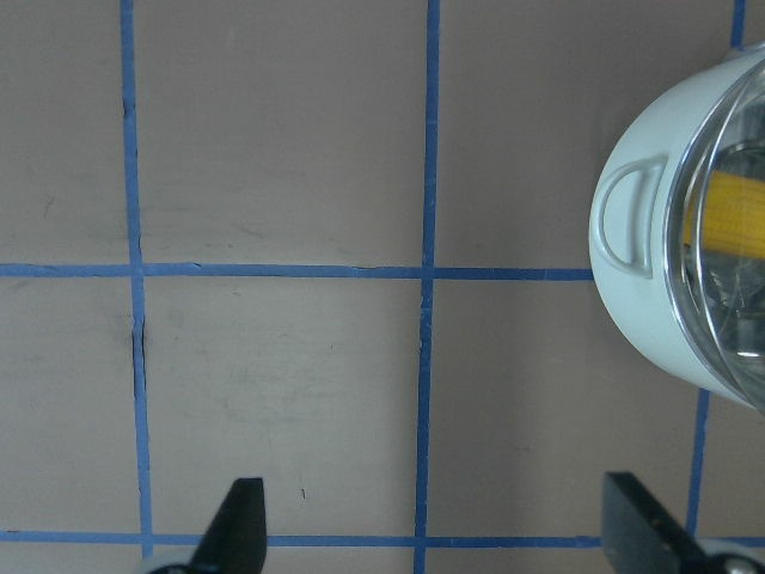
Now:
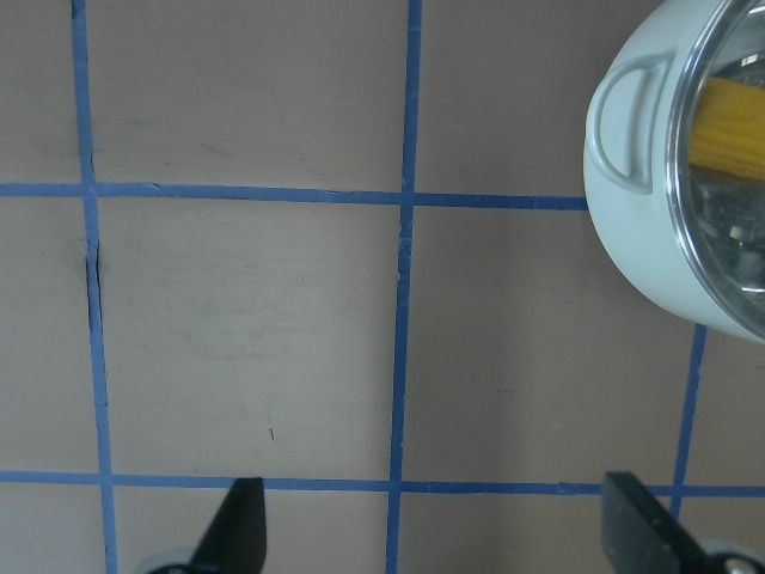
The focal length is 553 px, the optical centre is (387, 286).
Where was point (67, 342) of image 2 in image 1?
[113, 410]
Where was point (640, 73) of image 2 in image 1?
[637, 174]
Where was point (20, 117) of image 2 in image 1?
[75, 206]
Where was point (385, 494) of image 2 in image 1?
[411, 549]
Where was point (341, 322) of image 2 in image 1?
[367, 387]
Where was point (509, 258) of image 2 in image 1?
[523, 326]
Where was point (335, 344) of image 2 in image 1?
[362, 408]
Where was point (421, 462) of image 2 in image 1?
[444, 518]
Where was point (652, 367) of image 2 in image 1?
[660, 425]
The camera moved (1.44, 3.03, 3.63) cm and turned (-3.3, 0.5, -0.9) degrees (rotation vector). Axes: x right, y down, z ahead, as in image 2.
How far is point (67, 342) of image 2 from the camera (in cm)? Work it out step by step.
In image 1: (113, 410)
Lens distortion: small
With the camera's turn undone = (113, 410) rotated by (3.3, -0.5, 0.9) degrees = (108, 373)
Shift in x = 108 - 67 = 41 px
Pixels from centre = 108 - 387 = -279 px
Depth = (focal length × move right - pixels from centre × move ahead) / shift = (553 × 1.44 - (-279) × 3.63) / 41 = (796.32 - (-1012.77)) / 41 = 1809.09 / 41 = 44.1 cm
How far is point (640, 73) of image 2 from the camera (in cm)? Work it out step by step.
In image 1: (637, 174)
Lens distortion: small
With the camera's turn undone = (637, 174) rotated by (3.3, -0.5, 0.9) degrees = (636, 145)
Shift in y = 145 - 73 = 72 px
Pixels from centre = 145 - 286 = -141 px
Depth = (focal length × move down - pixels from centre × move ahead) / shift = (553 × 3.03 - (-141) × 3.63) / 72 = (1675.59 - (-511.83)) / 72 = 2187.42 / 72 = 30.4 cm
